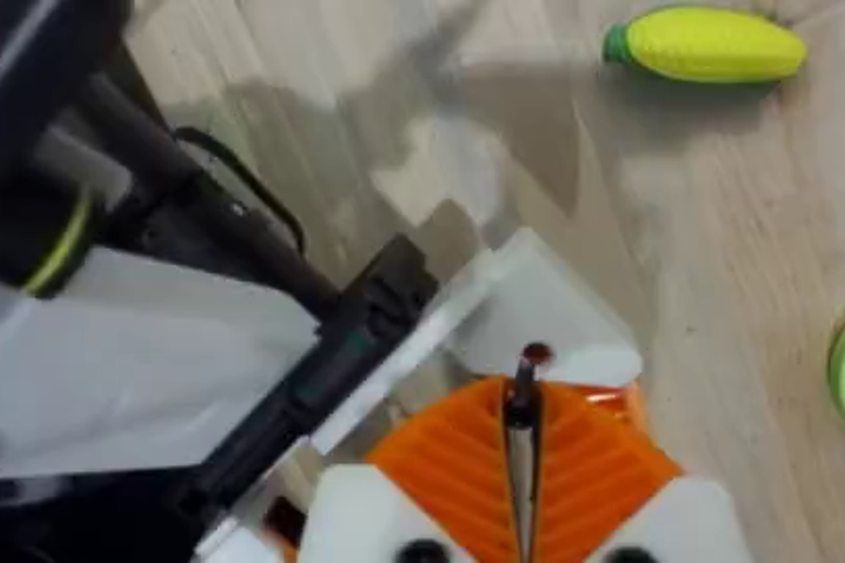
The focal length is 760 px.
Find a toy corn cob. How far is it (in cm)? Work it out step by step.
Location: (703, 48)
Opposite edges: (606, 36), (806, 54)
Size in pixels = √((806 - 606)² + (54 - 36)²) = 201 px
Physical size ≈ 9.2 cm
Distance = focal length × physical size / size in pixels = 760 × 9.2 / 201 = 34.8 cm
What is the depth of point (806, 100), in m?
0.372
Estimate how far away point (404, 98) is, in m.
0.376
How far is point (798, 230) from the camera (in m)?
0.392
